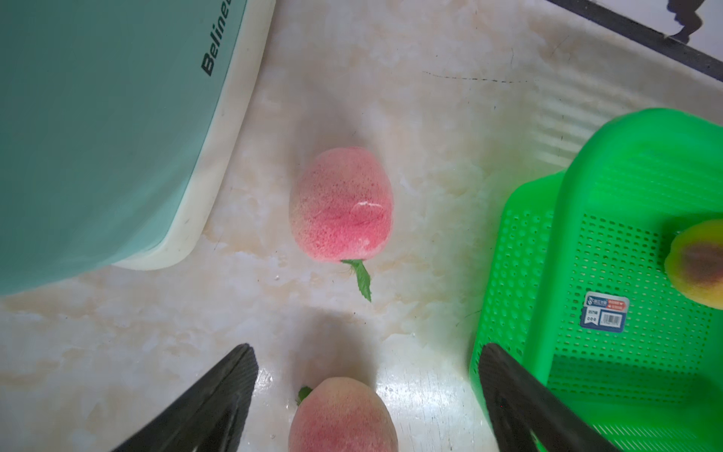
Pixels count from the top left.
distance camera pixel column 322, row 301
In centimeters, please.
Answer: roughly 20.9 centimeters
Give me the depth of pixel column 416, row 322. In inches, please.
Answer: roughly 8.8 inches
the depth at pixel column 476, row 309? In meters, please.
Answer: roughly 0.233 meters
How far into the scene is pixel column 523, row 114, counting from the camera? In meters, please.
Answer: roughly 0.225 meters
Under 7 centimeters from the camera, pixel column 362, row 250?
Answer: no
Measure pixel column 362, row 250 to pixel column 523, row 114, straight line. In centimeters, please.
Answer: roughly 19.3 centimeters
